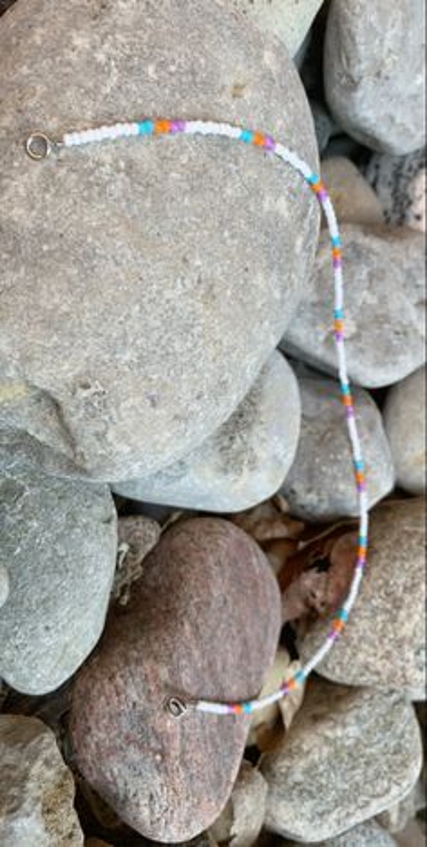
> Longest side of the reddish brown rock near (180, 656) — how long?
~0.109 meters
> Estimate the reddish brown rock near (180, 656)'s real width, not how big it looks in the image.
~0.055 meters
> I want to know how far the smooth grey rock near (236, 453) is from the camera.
~0.467 meters
